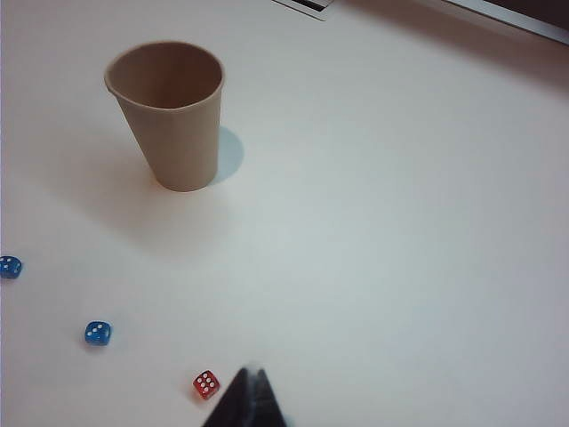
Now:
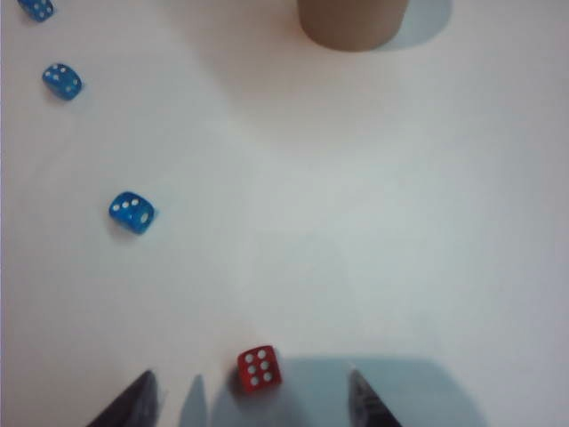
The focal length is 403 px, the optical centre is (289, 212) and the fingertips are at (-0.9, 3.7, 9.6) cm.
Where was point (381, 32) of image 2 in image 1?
[208, 172]
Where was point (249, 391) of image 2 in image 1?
[204, 396]
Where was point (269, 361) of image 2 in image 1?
[210, 377]
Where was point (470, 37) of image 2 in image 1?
[260, 161]
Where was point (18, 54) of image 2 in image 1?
out of view
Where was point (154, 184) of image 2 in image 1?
[103, 309]
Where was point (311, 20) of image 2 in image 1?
[164, 178]
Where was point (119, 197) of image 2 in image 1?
[89, 326]
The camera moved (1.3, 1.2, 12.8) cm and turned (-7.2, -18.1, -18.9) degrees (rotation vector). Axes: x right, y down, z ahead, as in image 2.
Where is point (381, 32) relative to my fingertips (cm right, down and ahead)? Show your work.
In image 1: (208, 172)
Lens distortion: small
Corrected for the turn = (208, 172) rotated by (7.2, 18.1, 18.9) degrees = (360, 117)
Parallax in y = 117 − 32 = 85 px
Pixels from centre = 117 − 212 = -95 px
Depth = (focal length × move down − pixels from centre × move ahead) ÷ parallax = (403 × 1.2 − (-95) × 12.8) ÷ 85 = (483.6 − (-1216)) ÷ 85 = 1699.6 ÷ 85 = 20.0 cm
Right of the camera = (x − centre x) × depth ÷ focal length = (381 − 289) × 20.0 ÷ 403 = 4.6 cm
Down from the camera = (y − centre y) × depth ÷ focal length = (32 − 212) × 20.0 ÷ 403 = -8.9 cm
From the fingertips = (right, down, depth) − fingertips = (4.6, -8.9, 20.0) − (-0.9, 3.7, 9.6) = (5.5, -12.6, 10.4) cm
If I closed now, would that point be between the fingertips? no
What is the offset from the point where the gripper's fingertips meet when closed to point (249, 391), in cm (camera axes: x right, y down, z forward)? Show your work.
In image 1: (204, 396)
Lens distortion: small
Corrected for the turn = (204, 396) rotated by (7.2, 18.1, 18.9) degrees = (289, 319)
Parallax in y = 319 − 391 = -72 px
Pixels from centre = 319 − 212 = 107 px
Depth = (focal length × move down − pixels from centre × move ahead) ÷ parallax = (403 × 1.2 − 107 × 12.8) ÷ (-72) = (483.6 − 1369.6) ÷ (-72) = -886 ÷ (-72) = 12.3 cm
Right of the camera = (x − centre x) × depth ÷ focal length = (249 − 289) × 12.3 ÷ 403 = -1.2 cm
Down from the camera = (y − centre y) × depth ÷ focal length = (391 − 212) × 12.3 ÷ 403 = 5.5 cm
From the fingertips = (right, down, depth) − fingertips = (-1.2, 5.5, 12.3) − (-0.9, 3.7, 9.6) = (-0.3, 1.8, 2.7) cm
If I closed now, would that point be between the fingertips? no
